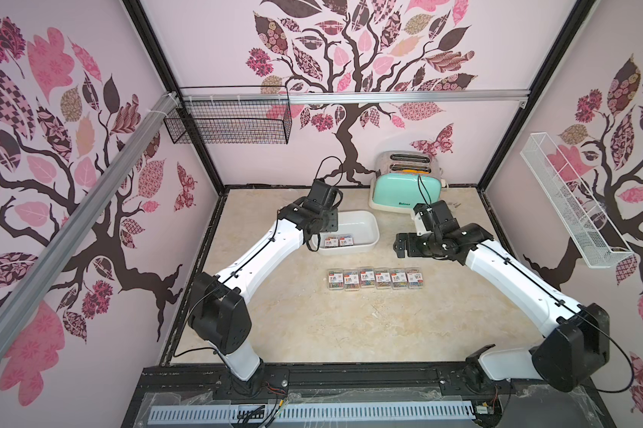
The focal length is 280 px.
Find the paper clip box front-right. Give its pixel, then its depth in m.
(415, 280), 0.928 m
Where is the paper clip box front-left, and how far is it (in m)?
(335, 277), 0.931 m
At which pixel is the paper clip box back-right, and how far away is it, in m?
(383, 276), 0.933 m
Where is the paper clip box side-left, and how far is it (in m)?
(352, 277), 0.930 m
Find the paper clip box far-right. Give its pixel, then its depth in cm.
(366, 275), 93.3 cm
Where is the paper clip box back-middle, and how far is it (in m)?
(399, 275), 0.930 m
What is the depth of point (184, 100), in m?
0.932
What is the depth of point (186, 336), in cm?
84.3
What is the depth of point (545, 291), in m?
0.456
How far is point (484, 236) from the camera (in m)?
0.560
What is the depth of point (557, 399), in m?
0.730
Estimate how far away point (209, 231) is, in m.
1.148
